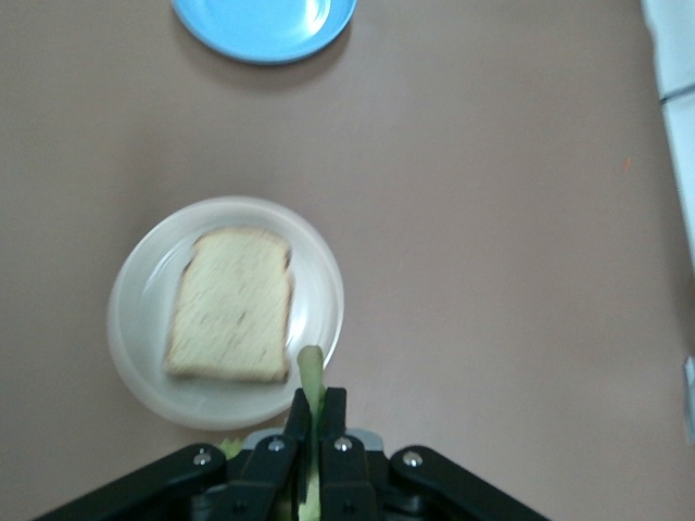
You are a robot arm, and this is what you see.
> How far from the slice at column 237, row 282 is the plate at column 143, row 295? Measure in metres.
It's about 0.083 metres.
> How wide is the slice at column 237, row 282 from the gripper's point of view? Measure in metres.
Roughly 0.098 metres.
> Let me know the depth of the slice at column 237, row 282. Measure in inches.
Roughly 14.8 inches from the viewpoint.
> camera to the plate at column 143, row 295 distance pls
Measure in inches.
14.6 inches, roughly.
